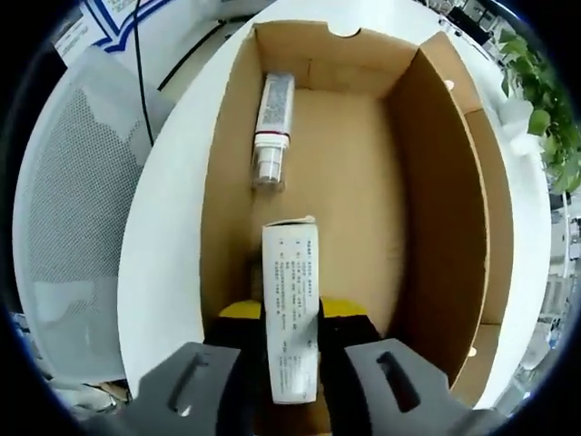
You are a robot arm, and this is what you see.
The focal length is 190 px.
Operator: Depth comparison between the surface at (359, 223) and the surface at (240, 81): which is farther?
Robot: surface at (359, 223)
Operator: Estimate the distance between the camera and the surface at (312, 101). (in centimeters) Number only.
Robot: 17.2
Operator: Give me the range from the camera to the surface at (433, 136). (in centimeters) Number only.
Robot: 11.4
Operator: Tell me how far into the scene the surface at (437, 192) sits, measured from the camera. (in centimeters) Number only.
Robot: 11.7
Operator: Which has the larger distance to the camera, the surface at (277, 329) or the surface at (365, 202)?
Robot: surface at (365, 202)
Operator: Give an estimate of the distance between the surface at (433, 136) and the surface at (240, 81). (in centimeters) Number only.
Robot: 15.0
